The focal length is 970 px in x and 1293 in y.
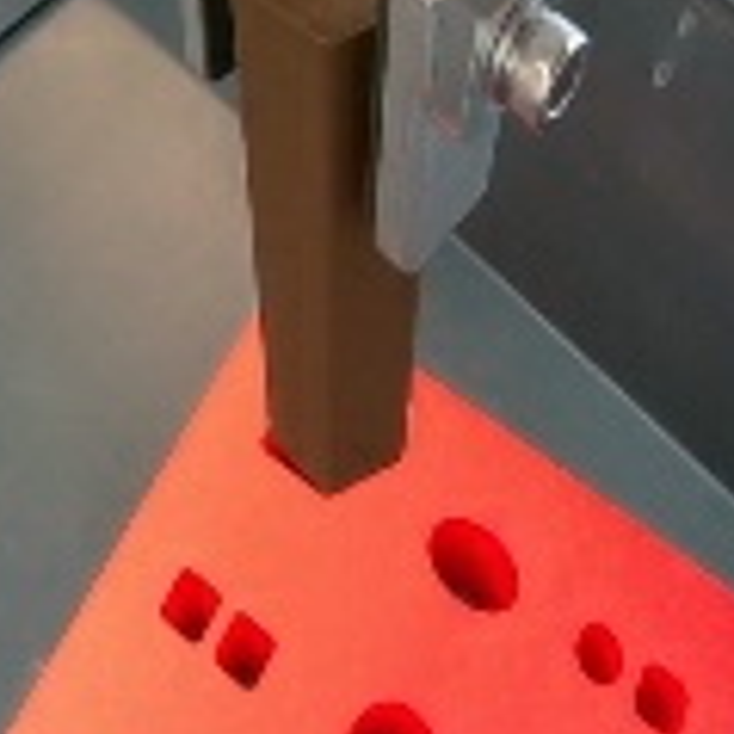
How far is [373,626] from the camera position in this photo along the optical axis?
0.374 meters

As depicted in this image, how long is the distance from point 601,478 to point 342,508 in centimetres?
14.1

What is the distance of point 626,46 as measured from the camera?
0.390 meters

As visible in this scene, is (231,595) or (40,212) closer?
(231,595)

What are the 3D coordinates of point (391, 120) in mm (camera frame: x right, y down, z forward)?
(3, -25, 128)

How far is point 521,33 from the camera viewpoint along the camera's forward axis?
0.377 feet

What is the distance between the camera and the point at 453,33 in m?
0.114

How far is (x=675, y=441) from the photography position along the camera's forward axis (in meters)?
0.476

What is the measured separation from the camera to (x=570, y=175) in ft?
1.447

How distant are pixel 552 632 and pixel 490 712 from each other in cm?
3.5

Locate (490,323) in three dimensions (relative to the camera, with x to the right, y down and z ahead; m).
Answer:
(0.061, -0.017, 0.491)

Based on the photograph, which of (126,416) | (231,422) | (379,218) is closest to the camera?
(379,218)

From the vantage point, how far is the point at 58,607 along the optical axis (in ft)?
1.355

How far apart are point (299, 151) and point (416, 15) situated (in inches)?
1.35

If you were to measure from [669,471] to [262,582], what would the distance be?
0.208 meters

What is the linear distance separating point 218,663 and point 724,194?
24.4cm

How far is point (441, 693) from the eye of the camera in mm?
367

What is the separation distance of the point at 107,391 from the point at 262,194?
0.317 metres

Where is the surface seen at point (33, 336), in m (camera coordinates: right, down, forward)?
(-0.164, -0.011, 0.462)

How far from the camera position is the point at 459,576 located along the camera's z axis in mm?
420

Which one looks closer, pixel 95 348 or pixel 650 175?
pixel 650 175

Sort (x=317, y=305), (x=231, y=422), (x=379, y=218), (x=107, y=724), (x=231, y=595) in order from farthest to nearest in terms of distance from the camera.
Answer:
(x=231, y=422) → (x=231, y=595) → (x=107, y=724) → (x=317, y=305) → (x=379, y=218)
